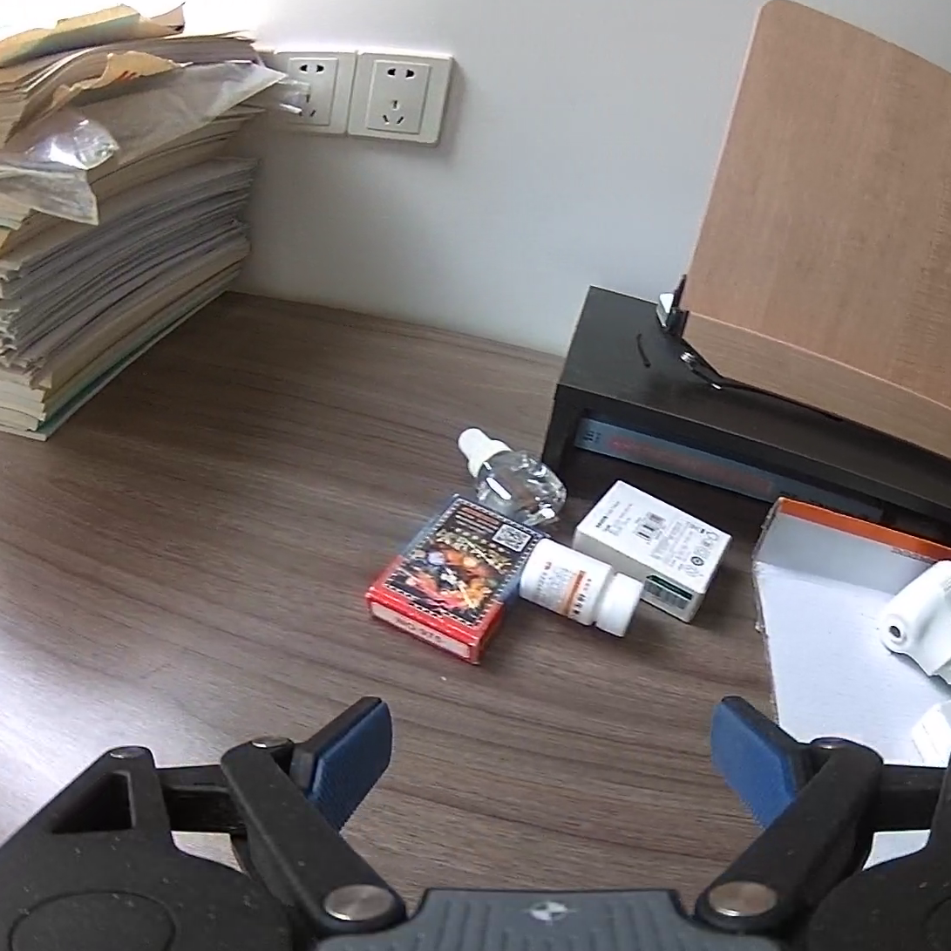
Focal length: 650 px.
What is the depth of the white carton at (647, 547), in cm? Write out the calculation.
True span ≈ 7.6 cm
Endpoints: (586, 516), (710, 580)
Span in the image = √((710 − 586)² + (580 − 516)²) = 140 px
Depth = focal length × true span / span in the image = 650 × 7.6 / 140 = 35.3 cm
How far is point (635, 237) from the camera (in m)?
0.49
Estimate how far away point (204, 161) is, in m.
0.43
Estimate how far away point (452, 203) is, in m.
0.49
